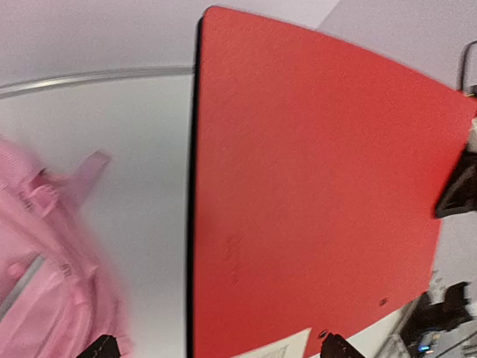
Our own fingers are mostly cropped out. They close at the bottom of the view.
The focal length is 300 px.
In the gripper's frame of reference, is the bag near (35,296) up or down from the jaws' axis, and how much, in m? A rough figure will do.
0.10 metres down
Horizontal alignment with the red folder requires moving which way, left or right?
Right
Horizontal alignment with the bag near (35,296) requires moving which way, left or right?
Left
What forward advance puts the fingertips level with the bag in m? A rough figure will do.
0.11 metres
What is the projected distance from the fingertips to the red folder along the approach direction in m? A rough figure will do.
0.09 metres
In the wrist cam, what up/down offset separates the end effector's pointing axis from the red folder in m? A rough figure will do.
0.05 metres up
